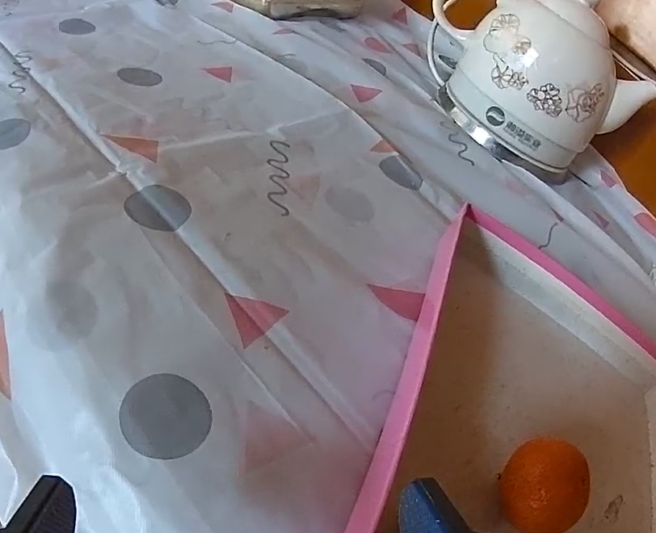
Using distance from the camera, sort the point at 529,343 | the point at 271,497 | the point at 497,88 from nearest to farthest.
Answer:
1. the point at 271,497
2. the point at 529,343
3. the point at 497,88

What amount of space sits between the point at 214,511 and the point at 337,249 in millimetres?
143

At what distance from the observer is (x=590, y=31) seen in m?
0.371

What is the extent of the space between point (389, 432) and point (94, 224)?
0.479 ft

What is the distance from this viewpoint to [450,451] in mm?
186

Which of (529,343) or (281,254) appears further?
(529,343)

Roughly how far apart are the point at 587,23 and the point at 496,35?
9.1cm

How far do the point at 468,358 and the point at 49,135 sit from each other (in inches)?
9.39

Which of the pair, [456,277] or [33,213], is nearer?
[33,213]

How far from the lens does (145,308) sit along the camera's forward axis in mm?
177

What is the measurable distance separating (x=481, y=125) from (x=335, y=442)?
1.175ft

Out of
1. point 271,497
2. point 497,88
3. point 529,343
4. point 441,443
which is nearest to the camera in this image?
point 271,497

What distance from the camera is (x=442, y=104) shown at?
0.467m

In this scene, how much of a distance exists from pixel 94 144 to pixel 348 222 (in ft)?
0.461

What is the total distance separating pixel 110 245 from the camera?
19.1 centimetres

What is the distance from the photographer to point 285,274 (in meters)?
0.218

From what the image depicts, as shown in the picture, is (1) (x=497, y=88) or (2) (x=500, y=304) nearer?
(2) (x=500, y=304)

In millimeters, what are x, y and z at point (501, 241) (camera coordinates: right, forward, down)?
(100, 274, -17)

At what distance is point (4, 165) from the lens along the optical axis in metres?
0.202

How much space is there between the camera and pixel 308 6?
504 mm

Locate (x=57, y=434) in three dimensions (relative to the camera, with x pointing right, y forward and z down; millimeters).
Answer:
(-92, 145, 56)

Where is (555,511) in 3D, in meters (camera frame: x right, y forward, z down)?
(0.088, 0.154, 0.084)

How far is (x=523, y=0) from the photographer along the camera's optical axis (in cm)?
39.2
